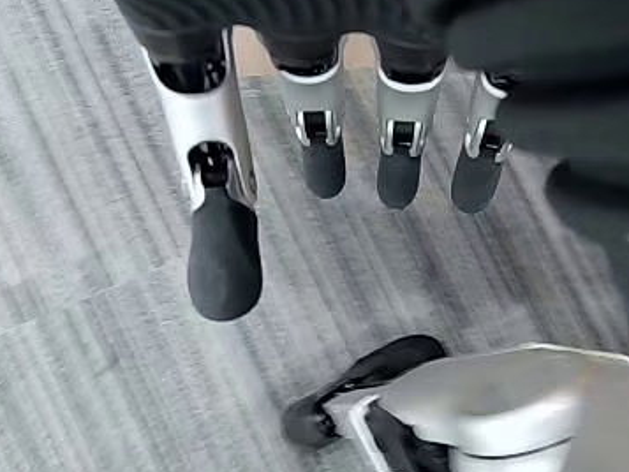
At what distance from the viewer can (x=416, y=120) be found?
0.558ft

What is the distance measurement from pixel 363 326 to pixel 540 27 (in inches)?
20.80

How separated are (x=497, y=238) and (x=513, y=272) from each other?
41 millimetres

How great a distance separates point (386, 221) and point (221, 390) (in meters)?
0.250

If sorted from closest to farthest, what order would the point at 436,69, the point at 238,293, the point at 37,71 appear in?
the point at 238,293 < the point at 436,69 < the point at 37,71

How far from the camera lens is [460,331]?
568mm

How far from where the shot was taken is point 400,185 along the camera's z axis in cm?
20.0

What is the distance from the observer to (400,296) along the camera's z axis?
22.75 inches

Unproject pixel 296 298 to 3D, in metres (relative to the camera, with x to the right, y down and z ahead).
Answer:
(-0.018, 0.066, 0.577)

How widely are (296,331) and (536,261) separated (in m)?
0.272

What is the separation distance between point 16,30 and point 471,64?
27.50 inches

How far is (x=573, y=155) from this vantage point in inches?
2.39

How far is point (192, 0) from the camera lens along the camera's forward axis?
0.086 m

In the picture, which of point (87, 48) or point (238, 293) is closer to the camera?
point (238, 293)

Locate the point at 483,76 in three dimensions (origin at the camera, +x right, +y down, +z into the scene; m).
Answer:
(0.040, -0.037, 0.136)

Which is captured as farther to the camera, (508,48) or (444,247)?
(444,247)

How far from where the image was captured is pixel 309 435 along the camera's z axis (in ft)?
1.692

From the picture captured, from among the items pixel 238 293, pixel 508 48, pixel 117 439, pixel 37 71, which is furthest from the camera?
pixel 37 71

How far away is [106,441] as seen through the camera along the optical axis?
0.540 metres

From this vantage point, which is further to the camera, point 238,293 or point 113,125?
point 113,125

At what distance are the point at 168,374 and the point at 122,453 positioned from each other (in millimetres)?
89

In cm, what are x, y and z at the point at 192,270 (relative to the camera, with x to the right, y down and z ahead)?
(-2.7, 0.8, 12.4)

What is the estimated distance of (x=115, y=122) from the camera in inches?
24.65
